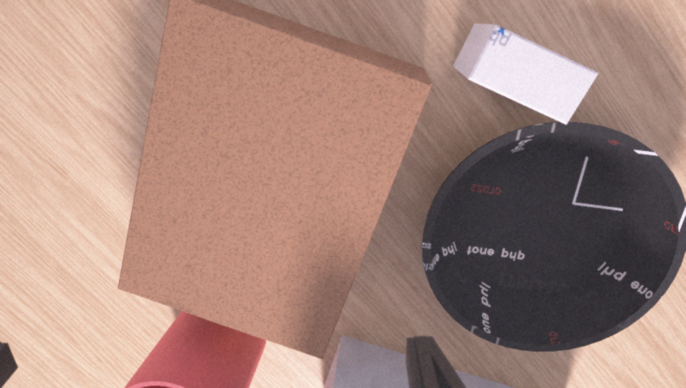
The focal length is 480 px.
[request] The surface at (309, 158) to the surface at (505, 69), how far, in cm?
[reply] 8
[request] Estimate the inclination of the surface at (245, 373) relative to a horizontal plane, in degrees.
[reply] 90
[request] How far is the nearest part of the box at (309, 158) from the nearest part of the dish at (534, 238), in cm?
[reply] 2
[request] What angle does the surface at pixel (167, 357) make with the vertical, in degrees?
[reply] 0
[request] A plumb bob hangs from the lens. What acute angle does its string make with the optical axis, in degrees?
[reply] 21
